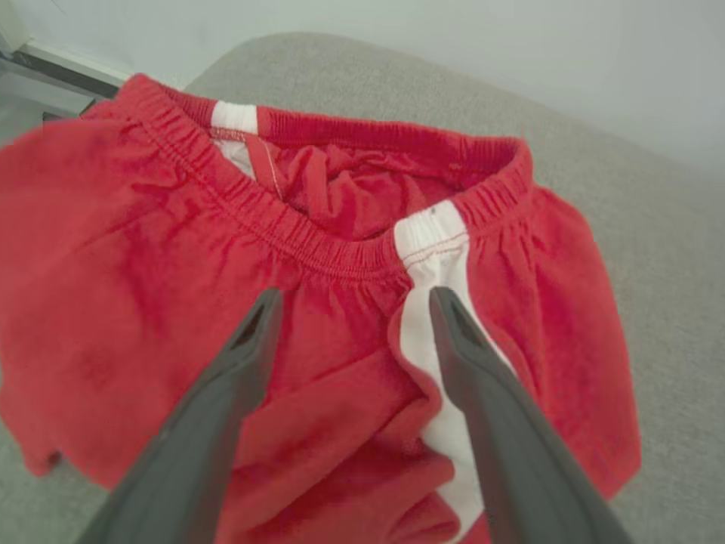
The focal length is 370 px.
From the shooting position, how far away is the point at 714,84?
1.046 ft

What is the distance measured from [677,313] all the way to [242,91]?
28.8 centimetres

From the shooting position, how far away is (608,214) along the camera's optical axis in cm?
22.4

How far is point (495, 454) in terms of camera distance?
0.219ft

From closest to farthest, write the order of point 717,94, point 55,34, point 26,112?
point 717,94 < point 55,34 < point 26,112

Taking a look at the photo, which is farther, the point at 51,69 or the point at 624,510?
the point at 51,69

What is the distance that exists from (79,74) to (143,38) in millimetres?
150

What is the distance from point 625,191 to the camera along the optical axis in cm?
24.4

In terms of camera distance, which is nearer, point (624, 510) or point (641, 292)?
point (624, 510)

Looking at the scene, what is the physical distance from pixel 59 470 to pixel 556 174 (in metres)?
0.29

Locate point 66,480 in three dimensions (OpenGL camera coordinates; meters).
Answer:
(-0.105, -0.074, -0.119)

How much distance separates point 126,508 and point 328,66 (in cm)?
29.2

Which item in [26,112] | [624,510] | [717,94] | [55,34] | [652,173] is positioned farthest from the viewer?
[26,112]

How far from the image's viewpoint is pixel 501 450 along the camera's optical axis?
6.5 cm

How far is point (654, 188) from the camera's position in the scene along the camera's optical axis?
0.25m

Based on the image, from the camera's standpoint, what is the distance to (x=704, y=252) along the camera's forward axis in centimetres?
22.4

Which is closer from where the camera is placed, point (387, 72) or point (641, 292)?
point (641, 292)

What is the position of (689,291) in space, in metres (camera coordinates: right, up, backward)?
(0.182, -0.011, -0.201)

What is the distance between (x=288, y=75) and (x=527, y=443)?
27.3cm

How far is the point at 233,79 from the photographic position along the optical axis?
24.9 centimetres

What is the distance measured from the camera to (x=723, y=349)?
18.4cm

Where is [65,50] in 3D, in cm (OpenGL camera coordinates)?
(-41.2, 30.9, -48.7)

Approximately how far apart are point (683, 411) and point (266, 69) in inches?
12.47
